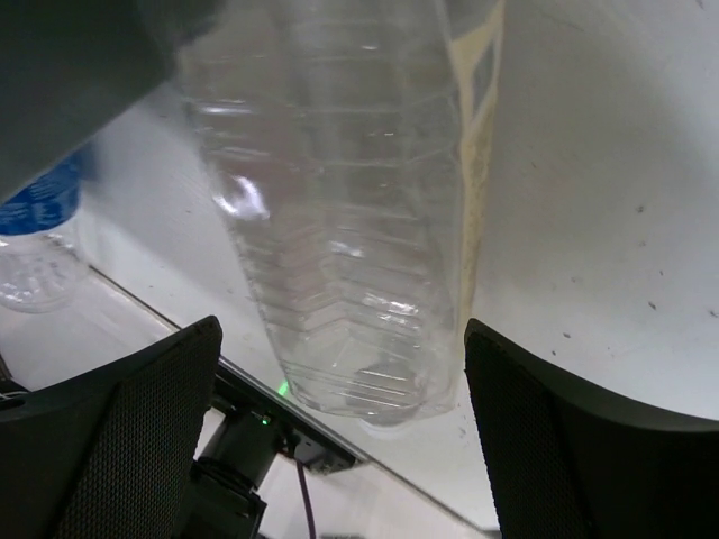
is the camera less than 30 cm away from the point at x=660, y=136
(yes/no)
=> yes
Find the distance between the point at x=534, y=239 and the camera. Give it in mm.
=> Looks like 191 mm.
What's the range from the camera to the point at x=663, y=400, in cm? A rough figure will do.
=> The camera is 23 cm from the point at x=663, y=400.
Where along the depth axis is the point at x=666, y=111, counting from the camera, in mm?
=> Somewhere near 140 mm.
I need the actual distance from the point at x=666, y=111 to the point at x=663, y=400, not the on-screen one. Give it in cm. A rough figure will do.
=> About 16 cm apart.
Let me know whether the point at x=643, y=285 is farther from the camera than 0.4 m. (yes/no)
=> no
